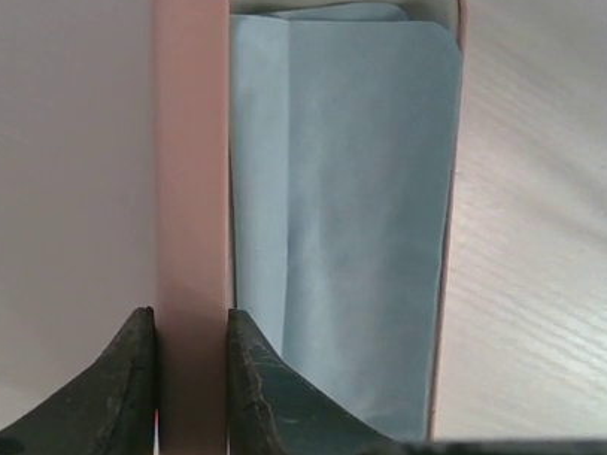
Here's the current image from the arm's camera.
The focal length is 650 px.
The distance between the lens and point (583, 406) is 281 mm.
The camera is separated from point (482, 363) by 260 mm.
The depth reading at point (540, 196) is 249 mm.
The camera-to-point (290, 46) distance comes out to 184 mm.
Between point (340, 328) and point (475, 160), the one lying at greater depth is point (475, 160).
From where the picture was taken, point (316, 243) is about 192 mm away.
